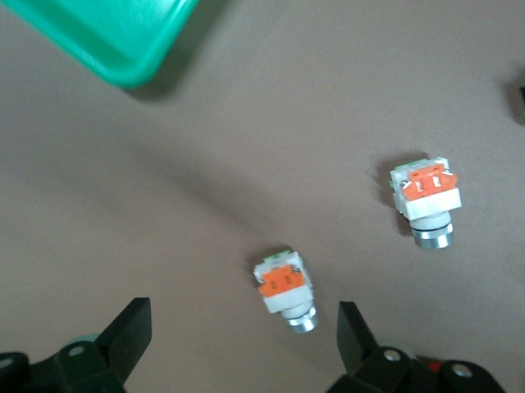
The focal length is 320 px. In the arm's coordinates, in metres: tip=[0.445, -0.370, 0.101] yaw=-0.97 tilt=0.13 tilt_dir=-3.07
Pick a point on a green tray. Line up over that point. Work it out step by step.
Green tray: pixel (120, 38)
Going straight down, the gripper lands at: (261, 248)
Offset right in the image ≈ -0.100 m
Offset up in the image ≈ 0.165 m
Image right, in the arm's axes = (cos(yaw), sin(yaw)) = (cos(-0.97), sin(-0.97)) = (0.565, -0.825)
Image up, in the arm's axes = (-sin(yaw), cos(yaw)) = (0.825, 0.565)
Move = offset right * image right + offset up * image up = -0.100 * (0.565, -0.825) + 0.165 * (0.825, 0.565) = (0.080, 0.176) m
Target = tip + move = (0.445, -0.370) + (0.080, 0.176) = (0.525, -0.194) m
Length of the move = sqrt(0.080^2 + 0.176^2) = 0.193 m
Lined up to begin with (within 0.02 m)? 0.193 >= 0.02, so no
